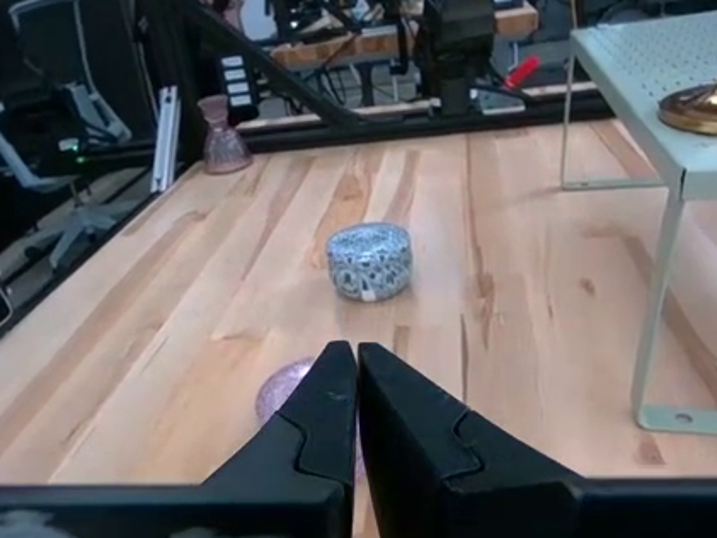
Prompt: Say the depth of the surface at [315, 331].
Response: I'd estimate 14.9 inches.

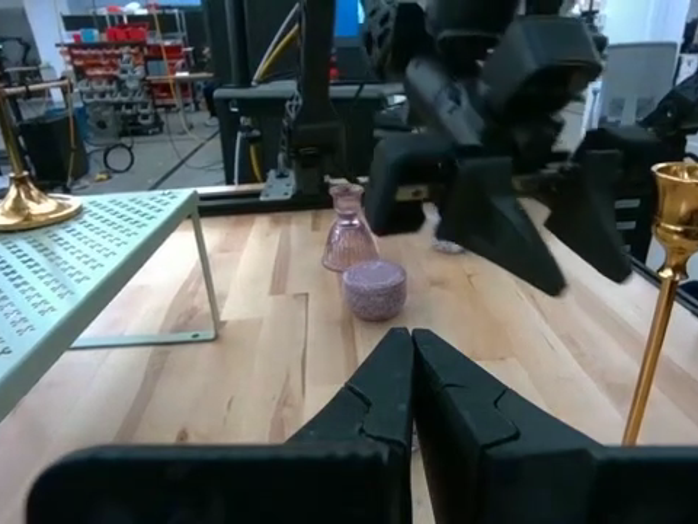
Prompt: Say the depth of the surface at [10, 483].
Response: I'd estimate 11.5 inches.

